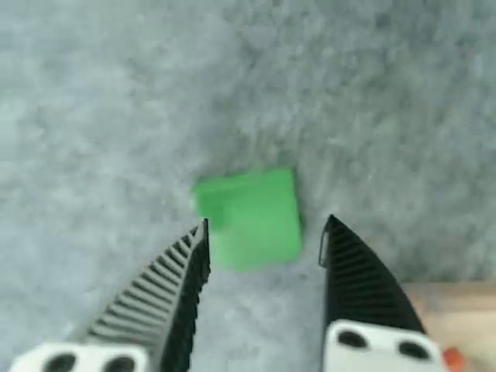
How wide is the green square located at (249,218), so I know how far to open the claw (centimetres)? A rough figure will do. 3 centimetres
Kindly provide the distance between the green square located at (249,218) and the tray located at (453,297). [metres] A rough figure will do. 0.09 metres
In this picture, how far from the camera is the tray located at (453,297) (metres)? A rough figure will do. 0.15 metres
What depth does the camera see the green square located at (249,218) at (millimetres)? 127 millimetres
